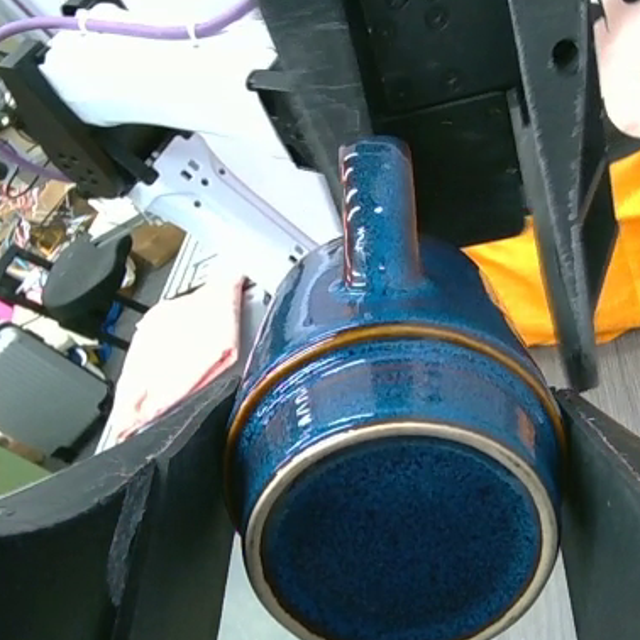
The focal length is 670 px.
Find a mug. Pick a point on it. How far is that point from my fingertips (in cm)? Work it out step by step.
Where the fingertips would meet: pixel (401, 399), depth ≈ 14.9 cm
Mug: pixel (395, 464), depth ≈ 10.1 cm
Forward = object depth - fingertip depth = 10.1 - 14.9 = -4.8 cm
Right of the fingertips ≈ 0.0 cm
Down from the fingertips ≈ 0.4 cm
Total distance = √(forward² + right² + down²) = √((-4.8)² + 0.0² + 0.4²) = 4.8 cm
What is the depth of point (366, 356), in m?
0.109
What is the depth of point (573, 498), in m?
0.121
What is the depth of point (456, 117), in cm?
20.0
